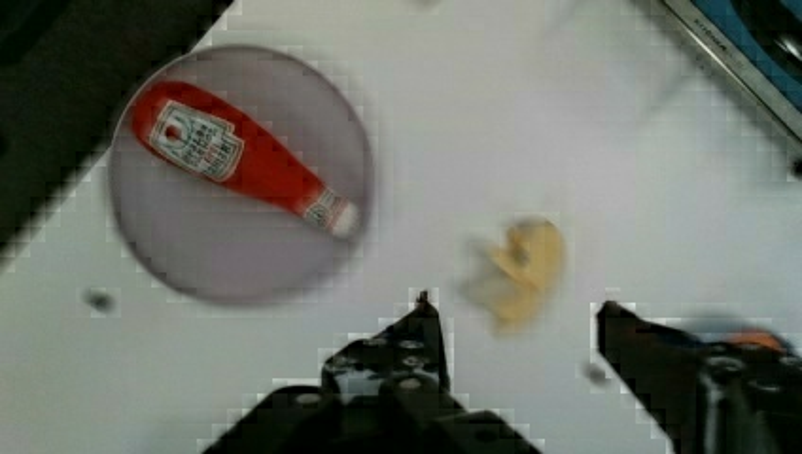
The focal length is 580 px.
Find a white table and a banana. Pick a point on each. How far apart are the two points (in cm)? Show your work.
White table: at (606, 142), depth ≈ 57.1 cm
Banana: at (521, 271), depth ≈ 56.6 cm
Gap across the image ≈ 15.1 cm
Depth gap = 57.1 - 56.6 = 0.5 cm
Total distance = √(gap across the image² + depth gap²) = √(15.1² + 0.5²) = 15.1 cm
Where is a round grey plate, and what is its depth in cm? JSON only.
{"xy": [180, 256], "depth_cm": 55.9}
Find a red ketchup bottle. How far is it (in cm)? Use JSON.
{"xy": [241, 171], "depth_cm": 52.2}
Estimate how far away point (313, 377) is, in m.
0.56
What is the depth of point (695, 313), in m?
0.57
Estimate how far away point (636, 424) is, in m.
0.57
